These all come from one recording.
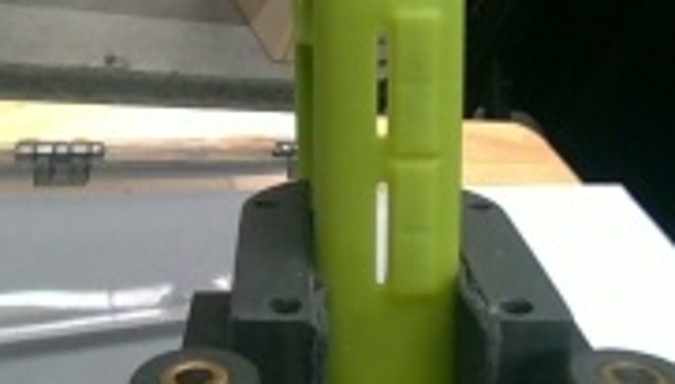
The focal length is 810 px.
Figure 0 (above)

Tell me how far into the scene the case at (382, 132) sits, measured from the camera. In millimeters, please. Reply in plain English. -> 88 millimeters from the camera.
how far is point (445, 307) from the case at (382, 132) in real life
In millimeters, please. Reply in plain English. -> It comes to 20 millimeters.
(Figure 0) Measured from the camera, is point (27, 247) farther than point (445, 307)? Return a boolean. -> true
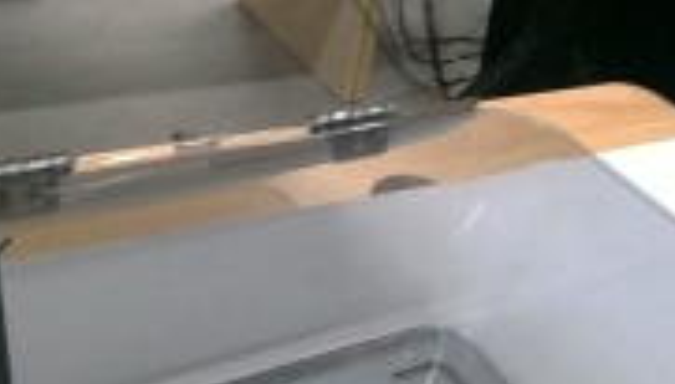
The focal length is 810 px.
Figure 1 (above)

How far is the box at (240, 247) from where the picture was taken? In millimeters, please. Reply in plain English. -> Estimated at 248 millimeters.
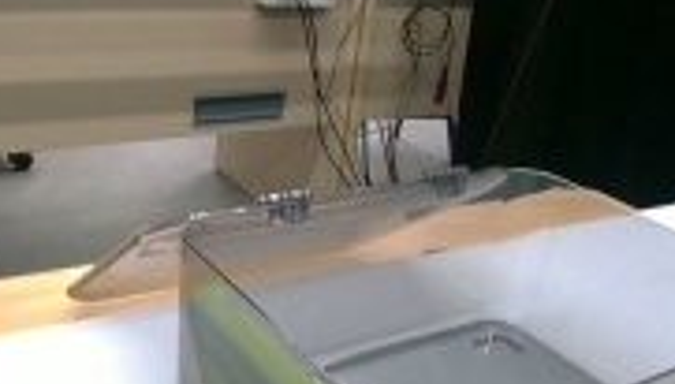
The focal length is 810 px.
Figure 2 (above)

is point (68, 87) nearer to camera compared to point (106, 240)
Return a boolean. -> true
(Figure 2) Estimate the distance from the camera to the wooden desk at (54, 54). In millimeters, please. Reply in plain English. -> Its depth is about 1405 millimeters.
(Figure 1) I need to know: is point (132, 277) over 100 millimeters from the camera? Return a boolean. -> true
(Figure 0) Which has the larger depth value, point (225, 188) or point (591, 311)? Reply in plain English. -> That would be point (591, 311).
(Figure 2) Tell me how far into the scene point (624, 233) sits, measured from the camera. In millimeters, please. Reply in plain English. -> It's about 421 millimeters away.
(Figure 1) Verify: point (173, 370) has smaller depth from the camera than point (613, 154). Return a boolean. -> true
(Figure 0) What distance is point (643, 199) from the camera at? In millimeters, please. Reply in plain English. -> I'd say 1501 millimeters.
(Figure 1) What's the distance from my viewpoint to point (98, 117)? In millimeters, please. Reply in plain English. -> Roughly 1581 millimeters.
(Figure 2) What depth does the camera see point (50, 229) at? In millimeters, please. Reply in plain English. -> Maybe 1873 millimeters.
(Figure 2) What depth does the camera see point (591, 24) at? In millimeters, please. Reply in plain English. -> That's 1571 millimeters.
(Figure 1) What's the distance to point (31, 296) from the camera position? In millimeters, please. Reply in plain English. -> Maybe 217 millimeters.
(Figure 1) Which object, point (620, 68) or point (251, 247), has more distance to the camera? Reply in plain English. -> The more distant is point (620, 68).
